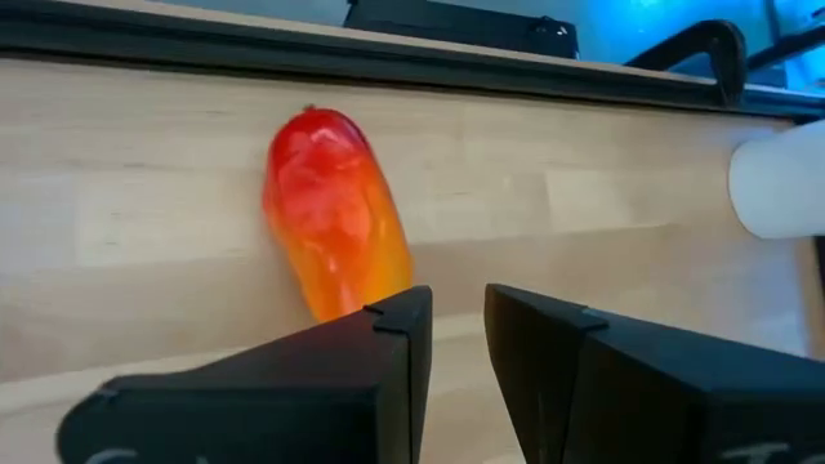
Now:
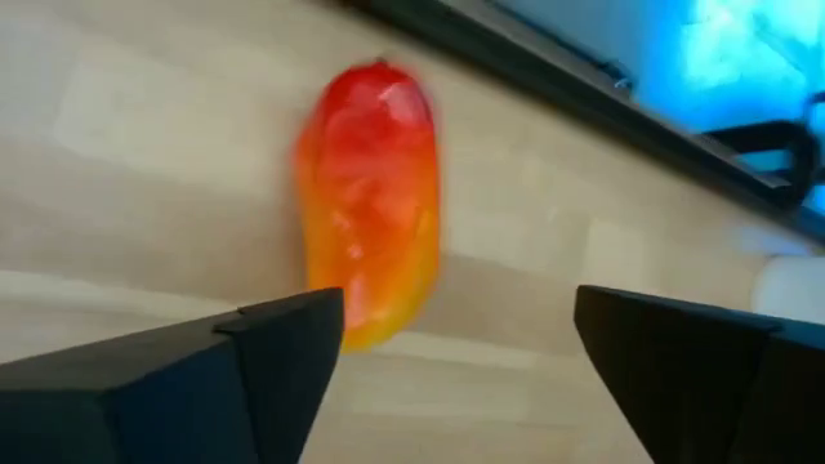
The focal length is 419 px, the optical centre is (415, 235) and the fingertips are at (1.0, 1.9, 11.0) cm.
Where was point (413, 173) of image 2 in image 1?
[358, 191]
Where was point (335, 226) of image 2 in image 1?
[311, 253]
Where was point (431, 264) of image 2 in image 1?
[400, 258]
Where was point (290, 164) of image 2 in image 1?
[263, 216]
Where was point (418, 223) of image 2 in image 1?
[377, 228]
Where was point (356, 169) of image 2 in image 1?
[311, 203]
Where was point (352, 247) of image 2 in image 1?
[329, 264]
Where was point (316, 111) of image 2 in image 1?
[268, 168]
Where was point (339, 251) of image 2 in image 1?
[322, 272]
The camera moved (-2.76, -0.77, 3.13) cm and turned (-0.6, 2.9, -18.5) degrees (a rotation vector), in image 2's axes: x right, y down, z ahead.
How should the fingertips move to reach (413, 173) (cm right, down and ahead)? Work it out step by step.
Match in image 1: (358, 191)
Lens distortion: small
Corrected for the turn = (358, 191) rotated by (0.6, -2.9, 18.5) degrees = (354, 167)
Shift in x = 354 - 413 = -59 px
Pixels from centre = 354 - 415 = -61 px
Depth = (focal length · move right - pixels from centre · move ahead) / shift = (419 · (-2.76) - (-61) · 3.13) / (-59) = (-1156.44 - (-190.93)) / (-59) = -965.51 / (-59) = 16.4 cm
Right of the camera = (x - centre x) · depth / focal length = (413 - 415) · 16.4 / 419 = -0.1 cm
Down from the camera = (y - centre y) · depth / focal length = (173 - 235) · 16.4 / 419 = -2.4 cm
From the fingertips = (right, down, depth) - fingertips = (-0.1, -2.4, 16.4) - (1.0, 1.9, 11.0) = (-1.1, -4.3, 5.4) cm
Is that point where the fingertips would close? no
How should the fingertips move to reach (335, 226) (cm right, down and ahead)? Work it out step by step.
Match in image 1: (311, 253)
Lens distortion: small
Corrected for the turn = (311, 253) rotated by (0.6, -2.9, 18.5) degrees = (289, 211)
Shift in x = 289 - 335 = -46 px
Pixels from centre = 289 - 415 = -126 px
Depth = (focal length · move right - pixels from centre · move ahead) / shift = (419 · (-2.76) - (-126) · 3.13) / (-46) = (-1156.44 - (-394.38)) / (-46) = -762.06 / (-46) = 16.6 cm
Right of the camera = (x - centre x) · depth / focal length = (335 - 415) · 16.6 / 419 = -3.2 cm
Down from the camera = (y - centre y) · depth / focal length = (226 - 235) · 16.6 / 419 = -0.4 cm
From the fingertips = (right, down, depth) - fingertips = (-3.2, -0.4, 16.6) - (1.0, 1.9, 11.0) = (-4.2, -2.3, 5.6) cm
Is that point where the fingertips would close? no
